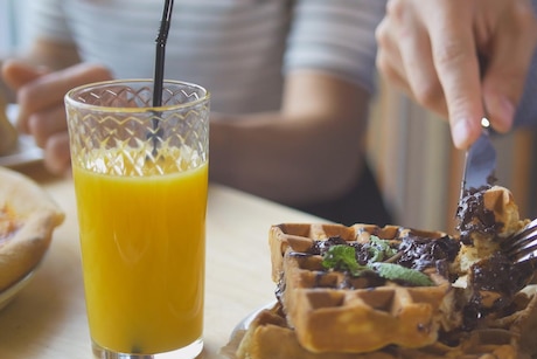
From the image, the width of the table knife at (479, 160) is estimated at 16 millimeters.
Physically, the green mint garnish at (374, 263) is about 53 millimeters in length.
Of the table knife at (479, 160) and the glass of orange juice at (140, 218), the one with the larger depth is the table knife.
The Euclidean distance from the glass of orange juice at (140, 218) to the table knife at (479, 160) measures 213 millimeters.
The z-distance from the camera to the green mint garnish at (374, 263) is 619 millimeters.
